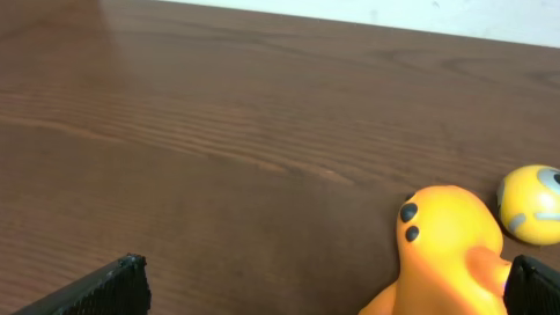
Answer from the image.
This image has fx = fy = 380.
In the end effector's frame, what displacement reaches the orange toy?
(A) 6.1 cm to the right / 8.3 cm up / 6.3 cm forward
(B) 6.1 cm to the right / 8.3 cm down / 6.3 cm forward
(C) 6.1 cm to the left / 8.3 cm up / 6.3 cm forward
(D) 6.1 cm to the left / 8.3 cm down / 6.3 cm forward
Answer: (B)
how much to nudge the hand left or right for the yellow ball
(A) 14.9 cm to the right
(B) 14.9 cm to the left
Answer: (A)
